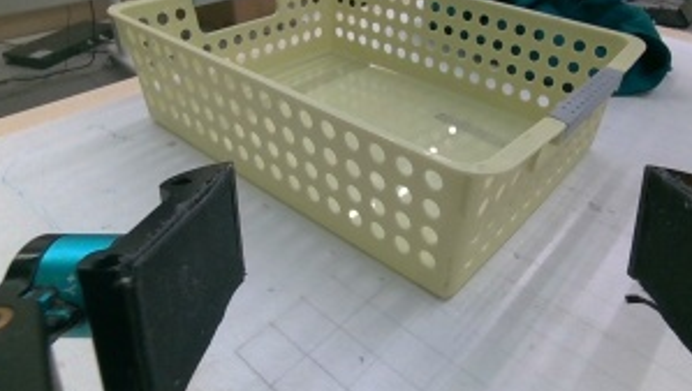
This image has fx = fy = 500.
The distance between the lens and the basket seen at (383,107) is 0.408 m.
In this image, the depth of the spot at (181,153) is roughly 0.360 m.
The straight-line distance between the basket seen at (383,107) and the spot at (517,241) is 0.172 m.
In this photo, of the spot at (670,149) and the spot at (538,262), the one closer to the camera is the spot at (538,262).
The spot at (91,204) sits 0.315 m from the camera.
